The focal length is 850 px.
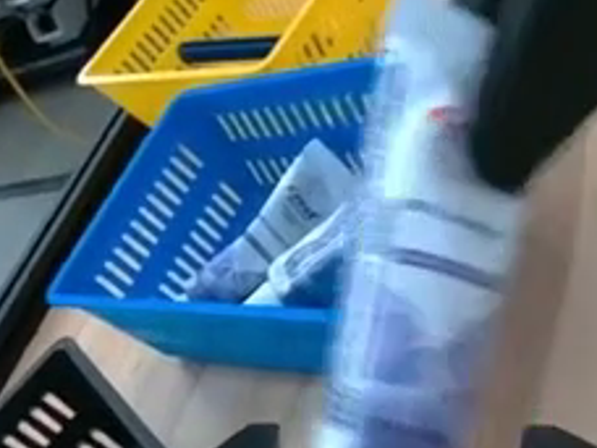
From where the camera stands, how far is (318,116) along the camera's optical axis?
1.134ft

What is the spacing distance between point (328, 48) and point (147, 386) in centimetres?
16.6

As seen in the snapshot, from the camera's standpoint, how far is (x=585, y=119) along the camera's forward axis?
148 mm

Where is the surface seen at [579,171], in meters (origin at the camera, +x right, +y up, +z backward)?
(0.100, 0.018, -0.300)

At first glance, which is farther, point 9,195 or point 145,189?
point 9,195

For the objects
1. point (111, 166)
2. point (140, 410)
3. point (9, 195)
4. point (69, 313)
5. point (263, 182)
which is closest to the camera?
point (140, 410)

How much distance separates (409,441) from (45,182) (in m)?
2.736

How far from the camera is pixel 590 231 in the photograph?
0.917 feet

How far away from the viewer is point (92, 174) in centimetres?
47.8

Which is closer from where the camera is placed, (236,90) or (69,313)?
(236,90)

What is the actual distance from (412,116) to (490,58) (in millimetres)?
17

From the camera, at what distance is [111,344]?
15.21 inches

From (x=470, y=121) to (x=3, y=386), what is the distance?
336 millimetres

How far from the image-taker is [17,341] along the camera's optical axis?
42.7cm

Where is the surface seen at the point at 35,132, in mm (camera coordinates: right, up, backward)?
(-919, 313, -3057)

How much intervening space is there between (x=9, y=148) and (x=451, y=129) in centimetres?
313.6

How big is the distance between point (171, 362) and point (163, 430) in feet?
0.108

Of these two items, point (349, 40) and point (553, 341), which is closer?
point (553, 341)

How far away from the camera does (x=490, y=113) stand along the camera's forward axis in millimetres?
144

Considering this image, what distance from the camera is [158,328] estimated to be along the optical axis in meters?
0.306

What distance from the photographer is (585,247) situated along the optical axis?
0.276 metres

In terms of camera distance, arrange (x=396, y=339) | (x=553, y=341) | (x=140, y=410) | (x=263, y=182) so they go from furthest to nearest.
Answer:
(x=263, y=182)
(x=140, y=410)
(x=553, y=341)
(x=396, y=339)

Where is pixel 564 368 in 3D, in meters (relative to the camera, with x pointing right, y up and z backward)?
(0.080, -0.043, -0.250)
